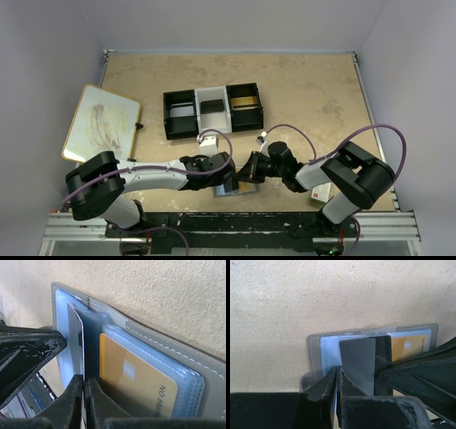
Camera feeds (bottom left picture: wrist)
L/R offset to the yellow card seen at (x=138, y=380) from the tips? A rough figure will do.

Right: 27 millimeters.

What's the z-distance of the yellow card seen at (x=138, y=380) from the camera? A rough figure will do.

About 107 millimeters.

